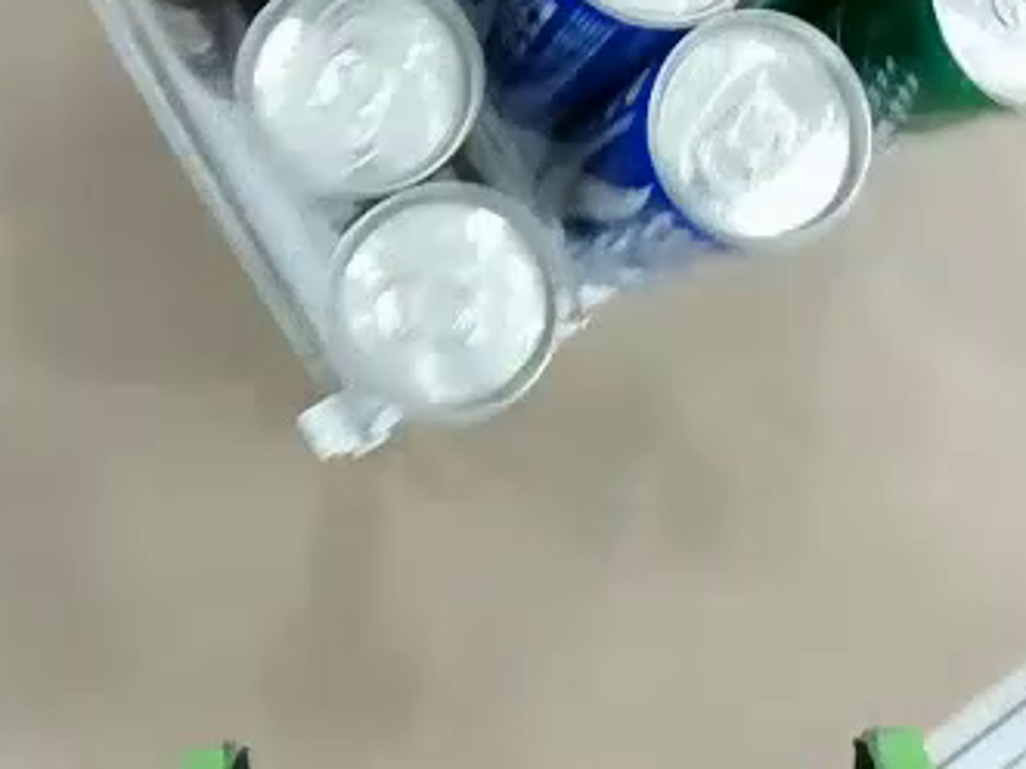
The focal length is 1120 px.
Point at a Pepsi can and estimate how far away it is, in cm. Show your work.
Pixel: (733, 147)
Edges: (690, 36), (734, 249)
Size in the image = sqrt((734 - 690)**2 + (249 - 36)**2) = 217 px
Physical size ~ 4.7 cm
Depth = focal length * physical size / size in the image = 1120 * 4.7 / 217 = 24.3 cm
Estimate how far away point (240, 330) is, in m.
0.354
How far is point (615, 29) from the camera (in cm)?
23.1
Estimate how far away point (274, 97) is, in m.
0.230
